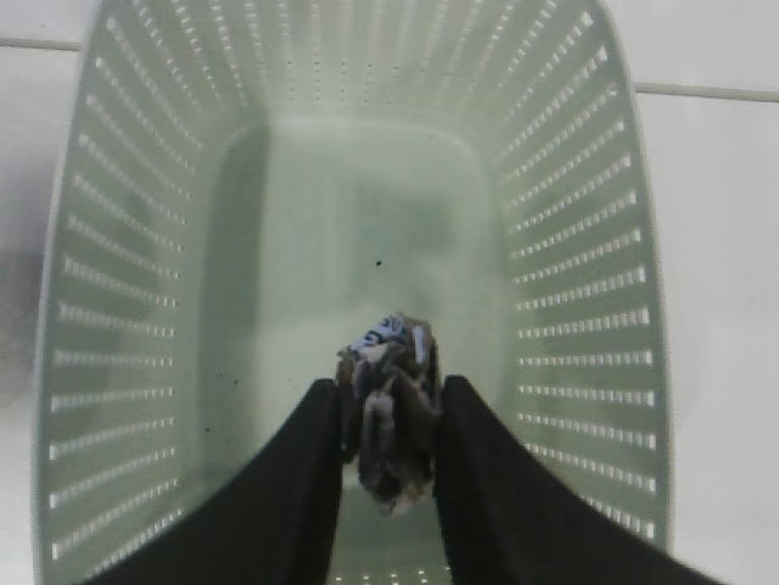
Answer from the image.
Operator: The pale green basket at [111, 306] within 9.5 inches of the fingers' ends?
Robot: Yes.
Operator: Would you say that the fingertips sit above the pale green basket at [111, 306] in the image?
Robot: No.
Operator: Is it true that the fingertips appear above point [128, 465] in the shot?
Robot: Yes.
